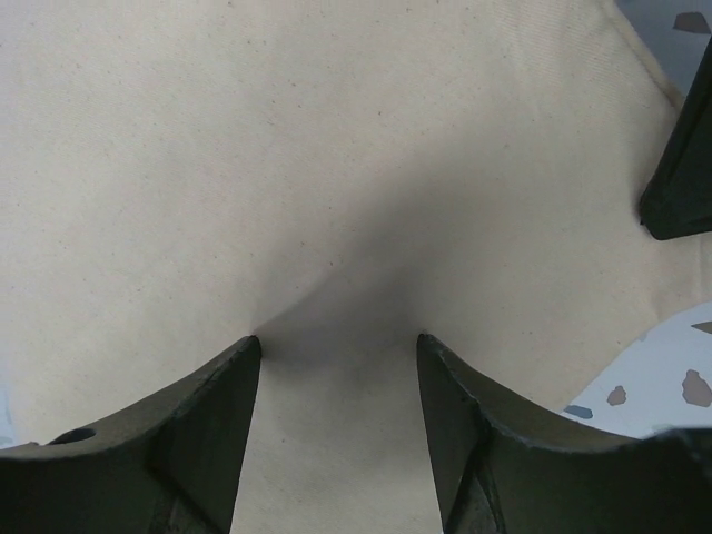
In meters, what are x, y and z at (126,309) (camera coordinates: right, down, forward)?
(-0.084, 0.014, 0.152)

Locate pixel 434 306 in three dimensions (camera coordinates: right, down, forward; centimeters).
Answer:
(2.5, 1.2, 15.1)

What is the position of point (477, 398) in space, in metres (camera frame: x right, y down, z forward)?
(0.024, 0.026, 0.089)

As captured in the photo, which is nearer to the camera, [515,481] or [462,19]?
[515,481]

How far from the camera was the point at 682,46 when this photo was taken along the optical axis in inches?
6.44

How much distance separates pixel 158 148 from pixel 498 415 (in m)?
0.13

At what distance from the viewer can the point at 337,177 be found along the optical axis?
0.468 feet

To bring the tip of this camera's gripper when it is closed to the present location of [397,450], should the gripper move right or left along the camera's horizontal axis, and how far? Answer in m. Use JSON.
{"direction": "right", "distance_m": 0.021}

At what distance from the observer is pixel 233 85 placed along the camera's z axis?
0.14 metres

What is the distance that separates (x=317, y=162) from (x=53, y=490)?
0.11 meters

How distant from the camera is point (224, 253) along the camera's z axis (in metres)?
0.15

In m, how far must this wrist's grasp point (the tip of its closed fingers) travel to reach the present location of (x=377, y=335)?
0.01

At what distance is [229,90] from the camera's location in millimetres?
136

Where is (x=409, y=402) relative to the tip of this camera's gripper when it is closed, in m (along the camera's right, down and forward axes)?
(0.025, 0.024, 0.012)

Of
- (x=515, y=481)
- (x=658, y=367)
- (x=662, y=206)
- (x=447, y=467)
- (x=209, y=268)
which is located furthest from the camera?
(x=658, y=367)

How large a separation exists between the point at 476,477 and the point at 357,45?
0.12 m

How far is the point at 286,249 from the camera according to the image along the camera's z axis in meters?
0.15

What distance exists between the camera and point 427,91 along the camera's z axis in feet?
0.44

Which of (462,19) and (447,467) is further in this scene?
(462,19)

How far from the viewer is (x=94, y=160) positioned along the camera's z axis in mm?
141

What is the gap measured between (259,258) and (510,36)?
10.6cm

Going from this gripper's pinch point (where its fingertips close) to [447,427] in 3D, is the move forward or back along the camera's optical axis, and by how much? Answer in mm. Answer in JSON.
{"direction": "back", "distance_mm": 45}

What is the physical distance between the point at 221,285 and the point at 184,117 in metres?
0.06

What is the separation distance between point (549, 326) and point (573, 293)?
0.01 meters

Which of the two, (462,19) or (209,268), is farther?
(209,268)

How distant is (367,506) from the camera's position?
17.2 centimetres

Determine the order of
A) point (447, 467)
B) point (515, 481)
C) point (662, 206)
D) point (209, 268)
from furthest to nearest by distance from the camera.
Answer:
point (209, 268) > point (662, 206) > point (447, 467) > point (515, 481)
